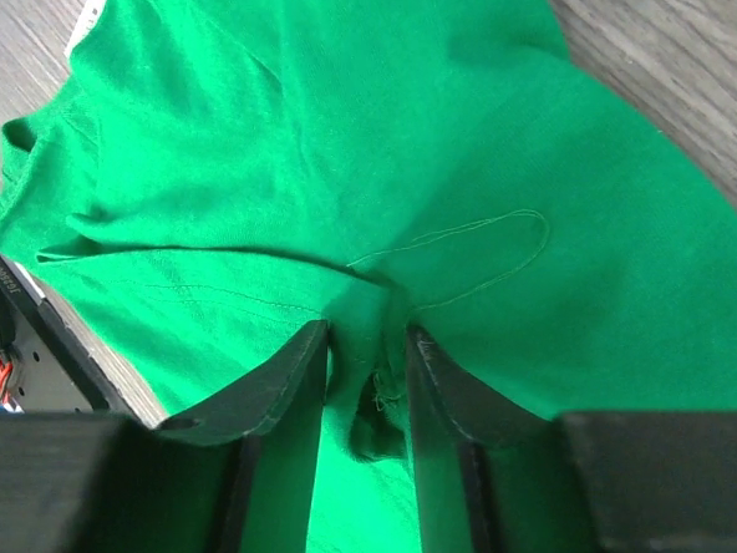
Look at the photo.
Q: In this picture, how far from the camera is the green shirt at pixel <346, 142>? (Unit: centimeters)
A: 12.2cm
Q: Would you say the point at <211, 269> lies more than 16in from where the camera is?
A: no
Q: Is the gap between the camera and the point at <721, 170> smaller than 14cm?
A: yes
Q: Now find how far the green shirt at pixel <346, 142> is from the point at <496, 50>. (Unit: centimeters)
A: 4.0cm
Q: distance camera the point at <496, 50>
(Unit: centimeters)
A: 10.5cm
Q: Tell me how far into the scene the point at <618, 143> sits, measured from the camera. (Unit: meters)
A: 0.103m
